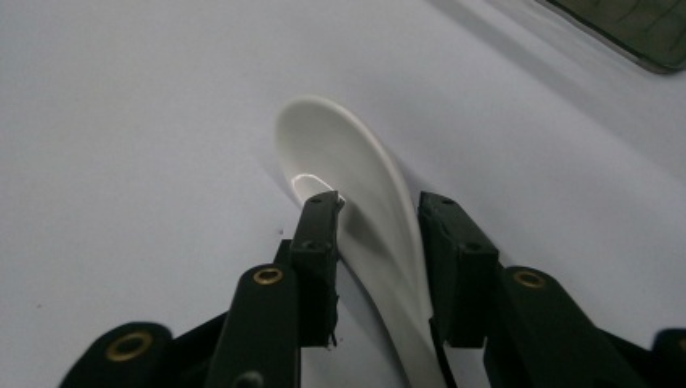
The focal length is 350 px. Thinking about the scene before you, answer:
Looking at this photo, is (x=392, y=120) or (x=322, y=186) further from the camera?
(x=392, y=120)

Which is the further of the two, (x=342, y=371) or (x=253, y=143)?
(x=253, y=143)

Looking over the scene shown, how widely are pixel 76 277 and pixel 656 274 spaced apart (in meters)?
0.178

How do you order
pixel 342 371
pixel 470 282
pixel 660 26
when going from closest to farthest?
pixel 470 282 < pixel 342 371 < pixel 660 26

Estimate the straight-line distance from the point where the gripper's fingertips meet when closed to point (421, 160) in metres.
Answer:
0.026

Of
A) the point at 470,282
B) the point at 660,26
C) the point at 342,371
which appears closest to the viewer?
the point at 470,282

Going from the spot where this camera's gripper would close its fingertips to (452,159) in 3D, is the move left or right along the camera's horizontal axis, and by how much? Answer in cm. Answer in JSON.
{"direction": "right", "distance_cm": 2.8}

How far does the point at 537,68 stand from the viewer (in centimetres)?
12.8

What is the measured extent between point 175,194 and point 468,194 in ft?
0.322

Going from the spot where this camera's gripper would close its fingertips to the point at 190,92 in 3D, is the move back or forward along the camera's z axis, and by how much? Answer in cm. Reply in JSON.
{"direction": "forward", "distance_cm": 2.2}

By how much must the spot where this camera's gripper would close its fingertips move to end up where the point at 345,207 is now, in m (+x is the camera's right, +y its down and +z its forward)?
(-0.008, -0.003, -0.016)

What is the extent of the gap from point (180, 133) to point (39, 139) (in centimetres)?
5.4

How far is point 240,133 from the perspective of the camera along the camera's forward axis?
0.127m

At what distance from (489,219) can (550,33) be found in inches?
3.17

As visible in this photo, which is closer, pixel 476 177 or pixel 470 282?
pixel 470 282

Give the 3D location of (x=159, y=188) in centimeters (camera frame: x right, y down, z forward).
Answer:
(-6.3, -0.2, 12.1)

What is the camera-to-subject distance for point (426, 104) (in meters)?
0.126

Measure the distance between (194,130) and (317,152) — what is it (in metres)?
0.055

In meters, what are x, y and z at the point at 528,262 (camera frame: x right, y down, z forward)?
(0.056, 0.021, 0.105)

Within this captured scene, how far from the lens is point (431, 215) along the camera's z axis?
0.083 meters

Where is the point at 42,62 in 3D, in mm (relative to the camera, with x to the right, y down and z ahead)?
(-123, -54, 143)

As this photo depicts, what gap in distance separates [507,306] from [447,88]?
0.090m

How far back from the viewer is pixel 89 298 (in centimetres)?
11.0

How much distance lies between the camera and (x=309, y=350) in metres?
0.101

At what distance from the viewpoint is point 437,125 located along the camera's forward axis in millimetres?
123

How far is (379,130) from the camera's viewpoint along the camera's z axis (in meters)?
0.124

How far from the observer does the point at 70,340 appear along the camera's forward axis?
10.6cm
